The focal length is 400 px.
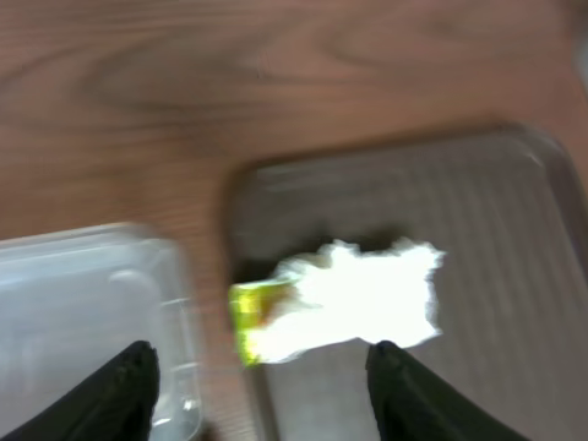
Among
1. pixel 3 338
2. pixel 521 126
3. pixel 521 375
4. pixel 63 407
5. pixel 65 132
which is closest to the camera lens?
pixel 63 407

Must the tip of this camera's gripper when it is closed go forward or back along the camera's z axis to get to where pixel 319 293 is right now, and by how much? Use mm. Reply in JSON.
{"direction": "forward", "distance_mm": 200}

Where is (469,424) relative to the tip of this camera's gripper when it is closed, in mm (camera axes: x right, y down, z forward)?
(34, -4, -35)

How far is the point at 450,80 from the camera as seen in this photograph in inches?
14.57

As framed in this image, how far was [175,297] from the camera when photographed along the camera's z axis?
11.02 inches

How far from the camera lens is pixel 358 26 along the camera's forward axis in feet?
1.186

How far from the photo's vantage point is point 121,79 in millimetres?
308

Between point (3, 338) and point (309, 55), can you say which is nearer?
point (3, 338)

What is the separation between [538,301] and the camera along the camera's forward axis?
13.46 inches

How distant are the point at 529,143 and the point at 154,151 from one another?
31.9cm

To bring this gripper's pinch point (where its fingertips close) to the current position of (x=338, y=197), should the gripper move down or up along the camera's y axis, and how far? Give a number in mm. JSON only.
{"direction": "up", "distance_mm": 52}

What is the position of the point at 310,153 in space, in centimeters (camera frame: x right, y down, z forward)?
(1.3, -5.5, 32.8)

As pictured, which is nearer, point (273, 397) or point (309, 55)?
point (273, 397)

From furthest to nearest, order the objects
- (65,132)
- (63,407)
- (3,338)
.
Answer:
(65,132), (3,338), (63,407)

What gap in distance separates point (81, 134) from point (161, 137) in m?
0.060

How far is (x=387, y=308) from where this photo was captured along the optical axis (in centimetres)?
30.0

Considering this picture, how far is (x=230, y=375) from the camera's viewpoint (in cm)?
28.0

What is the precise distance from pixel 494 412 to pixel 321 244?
0.602ft

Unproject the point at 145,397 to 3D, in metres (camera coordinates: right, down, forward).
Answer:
(-0.033, 0.039, 0.084)

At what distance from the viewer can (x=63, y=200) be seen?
282mm

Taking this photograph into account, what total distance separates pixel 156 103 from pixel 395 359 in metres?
0.289

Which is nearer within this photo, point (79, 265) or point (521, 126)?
point (79, 265)

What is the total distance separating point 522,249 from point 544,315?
0.056m

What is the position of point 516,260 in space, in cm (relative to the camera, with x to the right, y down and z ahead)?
(18.4, 3.3, 34.6)

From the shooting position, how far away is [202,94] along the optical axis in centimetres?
32.0

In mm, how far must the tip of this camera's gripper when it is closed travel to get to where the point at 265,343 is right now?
190

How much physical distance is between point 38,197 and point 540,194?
16.21 inches
